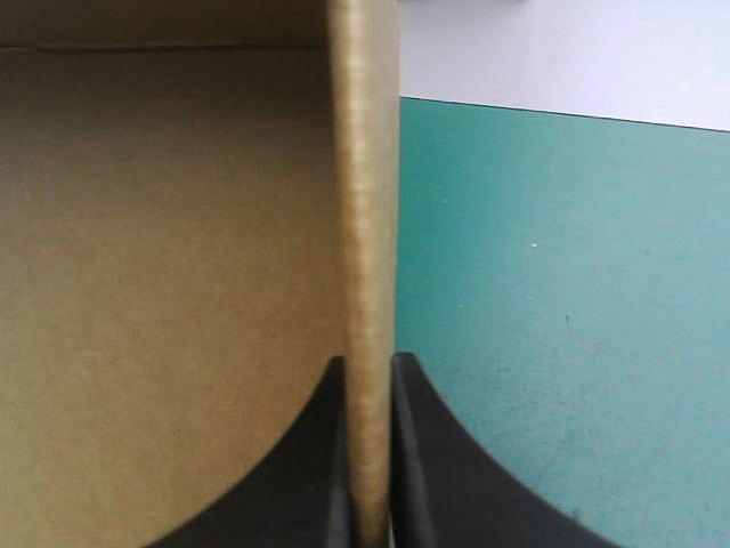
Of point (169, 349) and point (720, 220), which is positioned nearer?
point (169, 349)

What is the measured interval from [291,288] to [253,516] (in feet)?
0.407

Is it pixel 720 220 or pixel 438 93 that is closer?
pixel 720 220

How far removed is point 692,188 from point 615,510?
0.277 m

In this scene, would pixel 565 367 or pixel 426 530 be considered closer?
pixel 426 530

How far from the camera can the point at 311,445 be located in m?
0.083

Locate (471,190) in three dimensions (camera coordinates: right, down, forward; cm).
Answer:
(10.6, -5.6, 55.2)

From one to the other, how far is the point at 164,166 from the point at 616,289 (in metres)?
0.389

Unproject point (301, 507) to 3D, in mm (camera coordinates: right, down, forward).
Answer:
(-7, 31, 67)

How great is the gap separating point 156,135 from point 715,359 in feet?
1.356

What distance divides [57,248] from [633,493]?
382 millimetres

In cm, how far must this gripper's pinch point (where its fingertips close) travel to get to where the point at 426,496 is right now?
5.2

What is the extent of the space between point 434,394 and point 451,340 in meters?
0.384

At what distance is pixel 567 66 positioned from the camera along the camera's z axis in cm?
60.4

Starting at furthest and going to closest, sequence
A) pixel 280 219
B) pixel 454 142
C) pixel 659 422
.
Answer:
1. pixel 454 142
2. pixel 659 422
3. pixel 280 219

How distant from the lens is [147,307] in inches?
7.61

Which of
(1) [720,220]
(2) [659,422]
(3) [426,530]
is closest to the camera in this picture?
(3) [426,530]

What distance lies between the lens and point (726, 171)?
19.33 inches

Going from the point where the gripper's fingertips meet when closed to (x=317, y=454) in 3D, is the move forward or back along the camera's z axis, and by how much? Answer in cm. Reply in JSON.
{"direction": "back", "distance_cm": 4.1}

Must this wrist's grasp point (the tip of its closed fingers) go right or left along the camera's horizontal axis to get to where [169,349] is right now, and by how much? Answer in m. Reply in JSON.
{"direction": "left", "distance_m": 0.068}

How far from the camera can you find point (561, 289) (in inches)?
18.64

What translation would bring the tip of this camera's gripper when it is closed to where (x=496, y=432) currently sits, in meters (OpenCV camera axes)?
(0.099, 0.107, 0.305)

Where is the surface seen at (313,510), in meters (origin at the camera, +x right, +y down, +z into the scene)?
(-0.006, 0.031, 0.066)

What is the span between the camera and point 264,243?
18.8 centimetres

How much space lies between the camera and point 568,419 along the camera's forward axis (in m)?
0.419

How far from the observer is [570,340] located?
44.9 cm

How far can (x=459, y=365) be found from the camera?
0.462 metres
